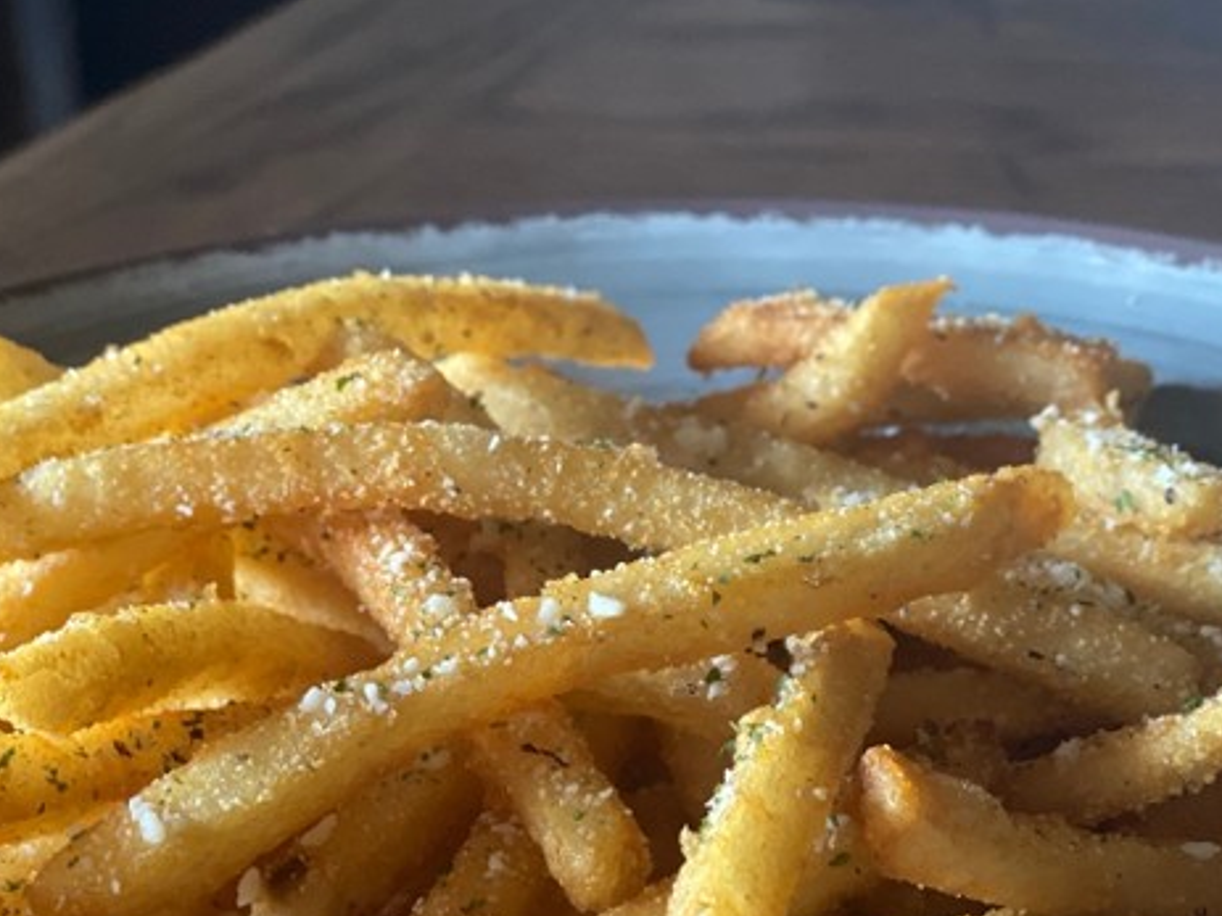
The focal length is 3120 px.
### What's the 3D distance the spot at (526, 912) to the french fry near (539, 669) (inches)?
about 1.2 inches

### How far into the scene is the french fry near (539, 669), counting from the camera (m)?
about 0.298 meters

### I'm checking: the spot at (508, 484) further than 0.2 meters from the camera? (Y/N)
Y

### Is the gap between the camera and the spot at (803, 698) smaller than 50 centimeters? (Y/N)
Y

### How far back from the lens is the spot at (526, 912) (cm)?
about 31.5 centimeters

